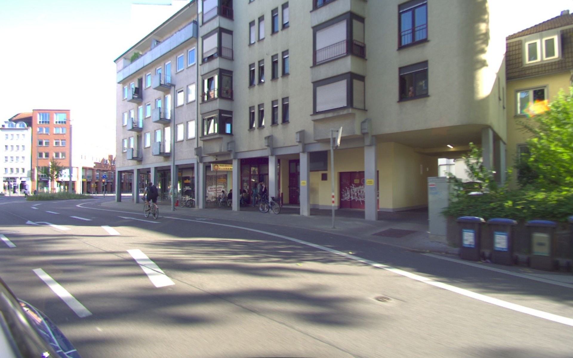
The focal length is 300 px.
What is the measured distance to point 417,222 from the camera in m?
12.7

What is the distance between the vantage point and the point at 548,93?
56.7 ft

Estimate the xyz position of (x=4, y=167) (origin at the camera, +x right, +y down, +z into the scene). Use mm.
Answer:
(-73502, -2680, 78963)

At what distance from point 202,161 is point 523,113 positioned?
829 inches

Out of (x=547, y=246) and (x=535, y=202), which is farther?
(x=535, y=202)

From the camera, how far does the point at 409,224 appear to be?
12240 mm

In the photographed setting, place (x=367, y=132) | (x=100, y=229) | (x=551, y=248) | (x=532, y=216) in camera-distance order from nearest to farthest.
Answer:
1. (x=551, y=248)
2. (x=532, y=216)
3. (x=100, y=229)
4. (x=367, y=132)

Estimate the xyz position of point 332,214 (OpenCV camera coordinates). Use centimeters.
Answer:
(271, 194, 1618)

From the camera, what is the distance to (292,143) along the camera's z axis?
1624 cm

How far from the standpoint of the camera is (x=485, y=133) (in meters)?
12.5

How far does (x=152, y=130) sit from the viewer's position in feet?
90.8

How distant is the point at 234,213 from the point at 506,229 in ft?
50.6

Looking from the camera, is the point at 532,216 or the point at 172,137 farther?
the point at 172,137

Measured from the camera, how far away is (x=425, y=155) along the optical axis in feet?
62.1

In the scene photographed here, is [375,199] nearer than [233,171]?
Yes

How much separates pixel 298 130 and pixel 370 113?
4.10 m

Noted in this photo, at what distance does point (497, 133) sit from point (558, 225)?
8.51m

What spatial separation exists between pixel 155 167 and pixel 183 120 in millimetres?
5945

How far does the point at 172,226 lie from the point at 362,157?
10173 millimetres

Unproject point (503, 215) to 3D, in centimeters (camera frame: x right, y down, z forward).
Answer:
(516, 85, 693)

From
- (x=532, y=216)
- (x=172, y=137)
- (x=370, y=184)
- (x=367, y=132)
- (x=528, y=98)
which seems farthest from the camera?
(x=172, y=137)

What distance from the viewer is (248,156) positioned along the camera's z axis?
18.6m

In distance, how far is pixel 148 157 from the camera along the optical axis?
28.1m
